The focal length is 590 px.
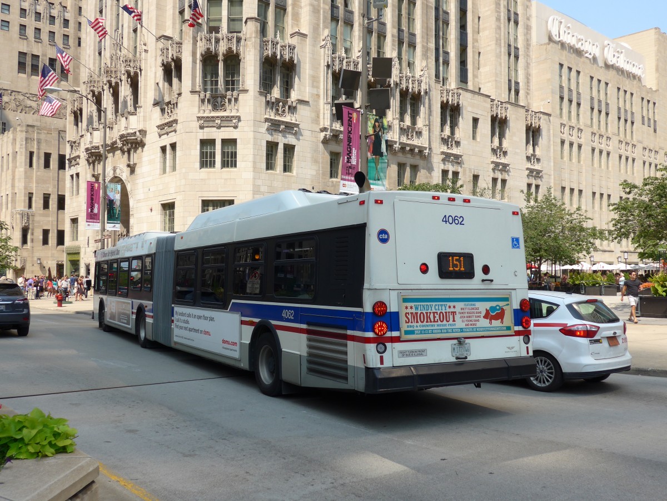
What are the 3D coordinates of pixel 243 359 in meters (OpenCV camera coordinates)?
(-1.58, 1.91, 10.46)

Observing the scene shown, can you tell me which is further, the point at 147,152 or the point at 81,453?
the point at 147,152

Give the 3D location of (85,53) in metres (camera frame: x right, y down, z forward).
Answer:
(-20.37, -16.16, 48.91)

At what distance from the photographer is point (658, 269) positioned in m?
45.2

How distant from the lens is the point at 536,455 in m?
6.38

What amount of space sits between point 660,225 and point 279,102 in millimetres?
21384

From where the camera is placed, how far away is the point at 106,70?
42.6m

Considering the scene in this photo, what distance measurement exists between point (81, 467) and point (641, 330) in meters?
19.0

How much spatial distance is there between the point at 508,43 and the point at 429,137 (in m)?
14.9

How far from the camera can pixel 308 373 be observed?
851cm

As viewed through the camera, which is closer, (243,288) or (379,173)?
(243,288)

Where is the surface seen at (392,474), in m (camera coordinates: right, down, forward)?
(0.57, 2.16, 5.76)

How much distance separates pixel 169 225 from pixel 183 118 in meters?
6.65

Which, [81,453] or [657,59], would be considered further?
[657,59]

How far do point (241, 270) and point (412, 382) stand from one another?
14.4ft

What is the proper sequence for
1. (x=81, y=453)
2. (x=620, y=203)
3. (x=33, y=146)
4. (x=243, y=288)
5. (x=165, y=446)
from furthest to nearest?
(x=33, y=146)
(x=620, y=203)
(x=243, y=288)
(x=165, y=446)
(x=81, y=453)

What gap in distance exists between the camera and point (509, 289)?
858 cm

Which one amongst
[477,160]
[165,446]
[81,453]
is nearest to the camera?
[81,453]

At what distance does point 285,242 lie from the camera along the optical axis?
9.31 metres

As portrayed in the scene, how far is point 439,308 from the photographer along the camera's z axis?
789 centimetres

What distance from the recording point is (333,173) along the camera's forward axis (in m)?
38.5

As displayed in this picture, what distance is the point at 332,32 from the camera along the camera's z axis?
3850 cm

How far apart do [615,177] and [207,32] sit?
4870 cm
